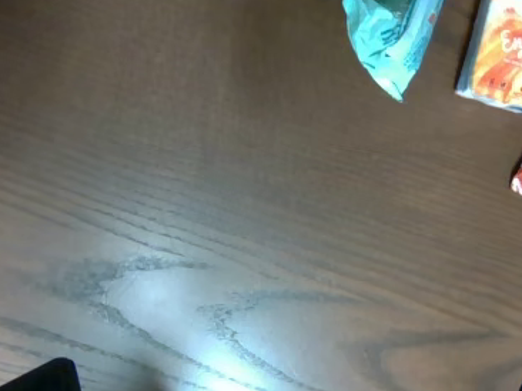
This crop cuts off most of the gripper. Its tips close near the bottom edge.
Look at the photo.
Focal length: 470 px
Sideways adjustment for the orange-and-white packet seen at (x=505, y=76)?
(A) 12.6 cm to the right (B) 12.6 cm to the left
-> A
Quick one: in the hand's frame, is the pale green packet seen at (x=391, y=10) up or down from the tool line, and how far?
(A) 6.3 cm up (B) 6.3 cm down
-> A
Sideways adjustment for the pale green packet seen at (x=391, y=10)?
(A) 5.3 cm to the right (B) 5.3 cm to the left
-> A
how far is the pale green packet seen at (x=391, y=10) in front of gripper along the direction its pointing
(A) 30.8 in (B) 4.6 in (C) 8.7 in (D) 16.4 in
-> C
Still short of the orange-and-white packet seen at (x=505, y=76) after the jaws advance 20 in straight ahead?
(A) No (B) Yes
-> A
